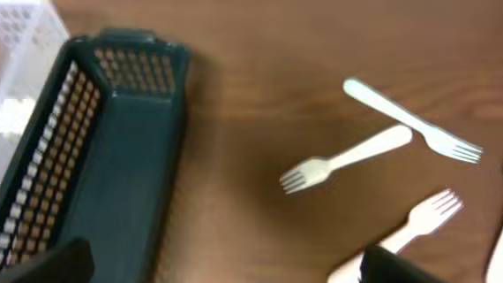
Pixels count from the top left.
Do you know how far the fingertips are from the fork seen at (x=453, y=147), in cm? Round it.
34 cm away.
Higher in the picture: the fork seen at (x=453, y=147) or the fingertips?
The fork seen at (x=453, y=147) is higher in the picture.
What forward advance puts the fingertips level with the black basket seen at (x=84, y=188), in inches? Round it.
The black basket seen at (x=84, y=188) is 8 in ahead.
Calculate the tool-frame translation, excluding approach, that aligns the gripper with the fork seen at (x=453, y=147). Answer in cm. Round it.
Aligning the claw with the fork seen at (x=453, y=147) in the gripper's frame takes 25 cm to the right and 5 cm down.
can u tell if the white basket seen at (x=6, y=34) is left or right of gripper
Left, I think.
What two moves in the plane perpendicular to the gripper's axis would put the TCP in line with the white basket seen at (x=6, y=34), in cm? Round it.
To line the gripper up with the white basket seen at (x=6, y=34) in its own frame, it should move 28 cm to the left and 6 cm up.
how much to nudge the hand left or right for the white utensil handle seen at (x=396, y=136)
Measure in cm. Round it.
19 cm to the right, approximately.
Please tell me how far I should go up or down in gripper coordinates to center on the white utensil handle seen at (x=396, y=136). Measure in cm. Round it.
For the arm to point straight at the white utensil handle seen at (x=396, y=136), its up/down shift in the gripper's frame is 4 cm down.
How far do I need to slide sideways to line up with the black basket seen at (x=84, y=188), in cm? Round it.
That's 15 cm to the left.
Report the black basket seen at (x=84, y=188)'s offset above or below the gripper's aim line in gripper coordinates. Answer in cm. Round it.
The gripper's vertical error to the black basket seen at (x=84, y=188), expressed in its own frame, is 9 cm down.
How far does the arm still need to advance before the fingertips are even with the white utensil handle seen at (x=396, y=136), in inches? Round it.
About 9 in.
